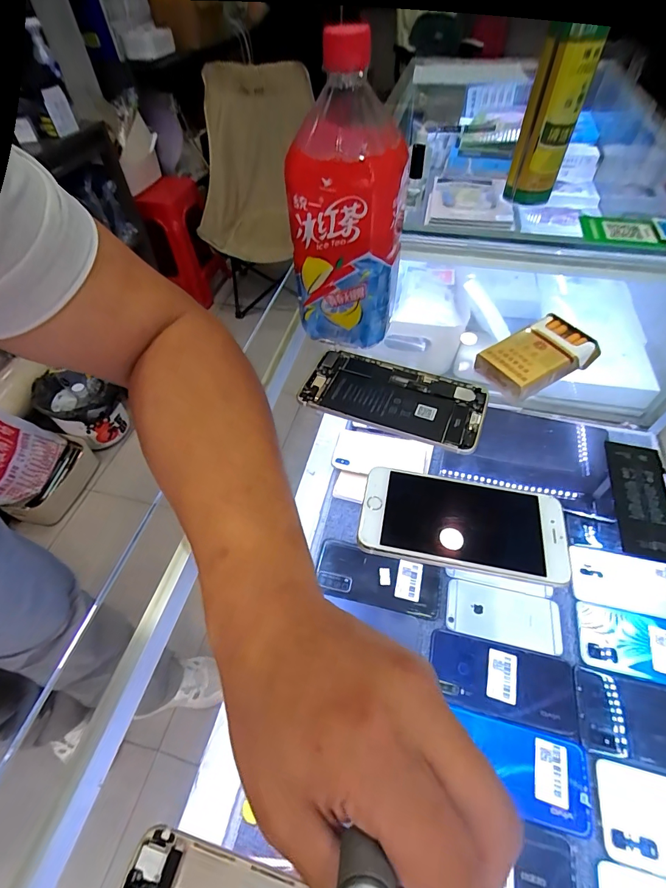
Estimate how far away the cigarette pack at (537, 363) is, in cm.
36.9
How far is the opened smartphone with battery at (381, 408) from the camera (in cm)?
35.4
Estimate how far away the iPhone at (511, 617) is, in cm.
50.5
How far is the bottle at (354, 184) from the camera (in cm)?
33.5
